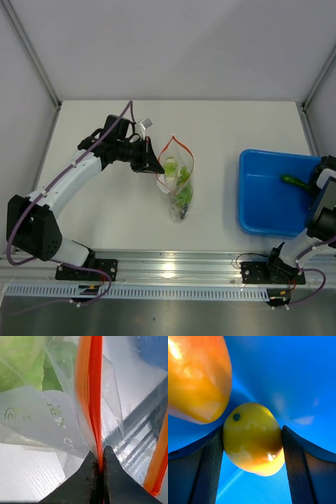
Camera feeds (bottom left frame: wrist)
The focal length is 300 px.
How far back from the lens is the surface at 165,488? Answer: Around 0.645 m.
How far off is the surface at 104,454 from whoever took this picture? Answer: 0.131 m.
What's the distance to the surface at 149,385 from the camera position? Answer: It's 0.511 m away.
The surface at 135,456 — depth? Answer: 0.530 m or so.
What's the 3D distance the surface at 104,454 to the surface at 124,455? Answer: They're about 0.385 m apart.
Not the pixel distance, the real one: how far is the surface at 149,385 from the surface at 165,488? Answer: Around 0.259 m.
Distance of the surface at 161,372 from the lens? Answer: Estimated at 0.529 m.
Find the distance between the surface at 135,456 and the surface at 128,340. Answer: Somewhere around 0.207 m.
